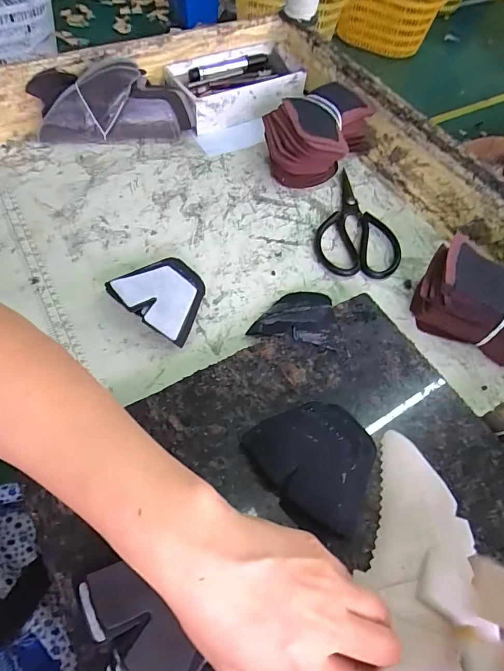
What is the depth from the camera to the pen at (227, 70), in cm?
62.4
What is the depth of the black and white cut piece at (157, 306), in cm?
41.9
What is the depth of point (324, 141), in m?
0.513
